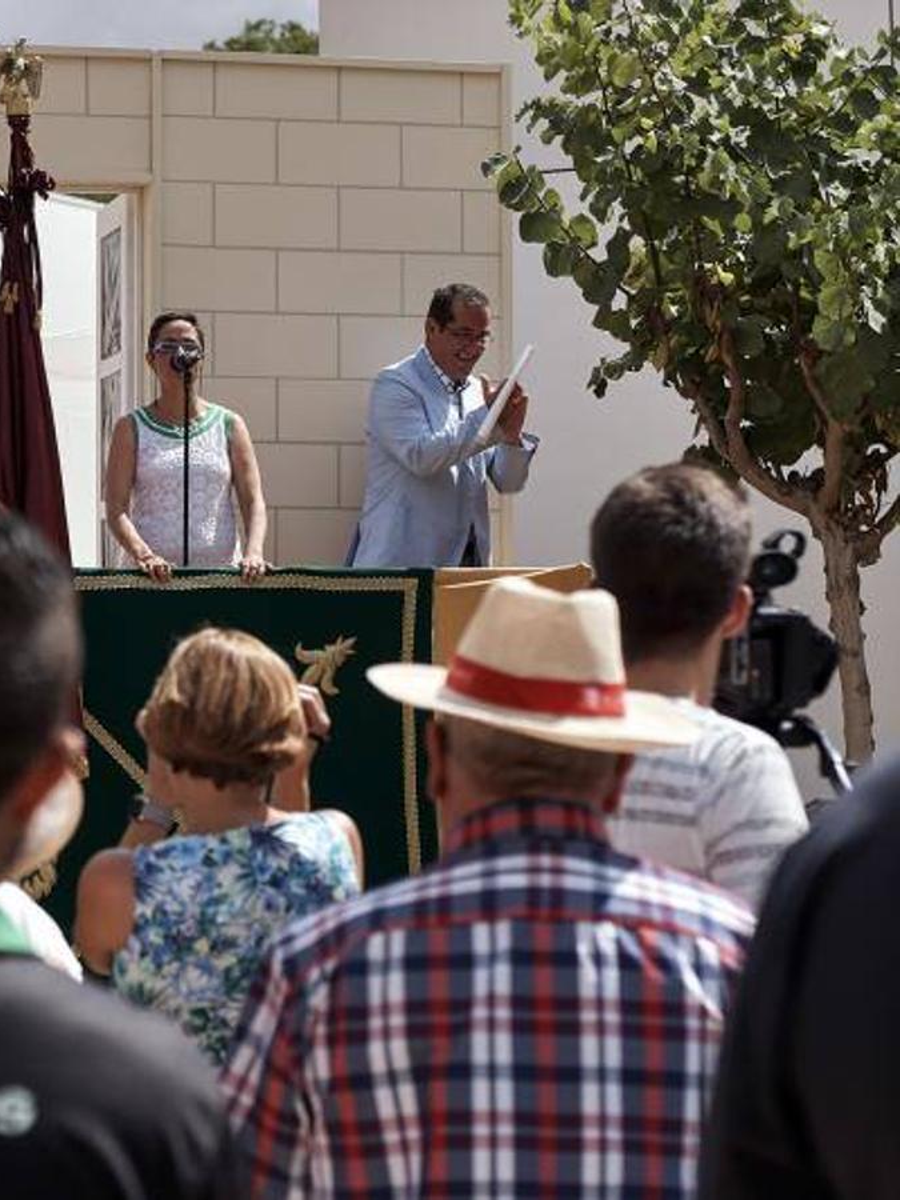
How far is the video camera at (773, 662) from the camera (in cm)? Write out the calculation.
Edge pixels: (806, 537), (830, 787)
Real span ≈ 35.0 cm
Span in the image = √((830 - 806)² + (787 - 537)²) = 251 px
Focal length ≈ 4680 px
Distance from the camera = focal length · real span / span in the image = 4680 · 35.0 / 251 = 652.6 cm
